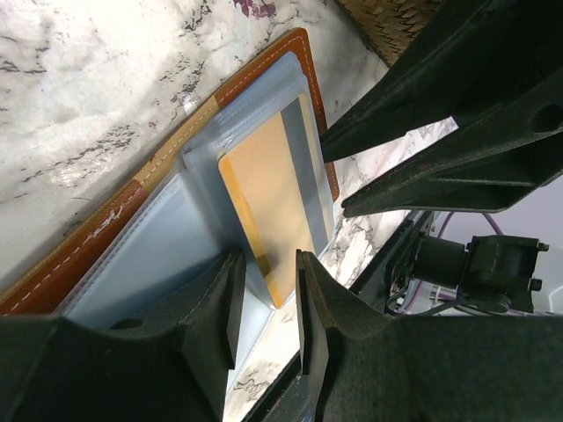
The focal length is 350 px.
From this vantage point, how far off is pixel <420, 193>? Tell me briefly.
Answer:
In camera coordinates, pixel <420, 193> has a depth of 15.5 cm.
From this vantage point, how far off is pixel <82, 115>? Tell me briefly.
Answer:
In camera coordinates, pixel <82, 115> has a depth of 8.9 cm.
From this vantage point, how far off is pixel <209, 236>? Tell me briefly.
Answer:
In camera coordinates, pixel <209, 236> has a depth of 12.7 cm.
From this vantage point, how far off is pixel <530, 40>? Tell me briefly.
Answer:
In camera coordinates, pixel <530, 40> has a depth of 13.4 cm.
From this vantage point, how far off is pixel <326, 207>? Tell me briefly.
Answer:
In camera coordinates, pixel <326, 207> has a depth of 18.1 cm.
